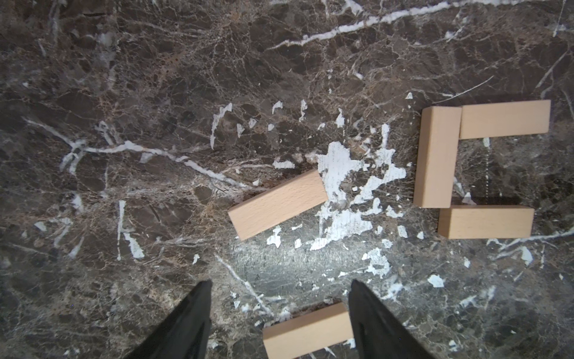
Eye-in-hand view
[request] Is the block at pixel (x=297, y=195) at a distance of less than 5.6 inches from the tips of the gripper fingers?
[reply] Yes.
[request] How far ahead of the fingertips, in the direction they point, is the plank at pixel (x=465, y=222)? Tell me briefly.
[reply] 3.8 inches ahead.
[request] Is the plank at pixel (x=465, y=222) left or right of the gripper, and by how much? Tell me briefly.
[reply] About 7.2 inches to the right, I think.
